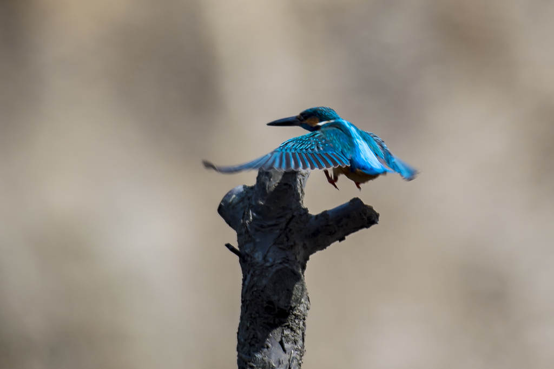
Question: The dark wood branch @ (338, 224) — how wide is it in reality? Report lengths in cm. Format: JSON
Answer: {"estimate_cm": 3.1}

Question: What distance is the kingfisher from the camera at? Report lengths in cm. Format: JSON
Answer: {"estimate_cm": 64.1}

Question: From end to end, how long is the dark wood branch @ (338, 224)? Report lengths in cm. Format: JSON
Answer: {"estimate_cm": 7.1}

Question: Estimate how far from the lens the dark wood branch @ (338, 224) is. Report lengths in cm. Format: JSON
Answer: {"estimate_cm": 63.5}

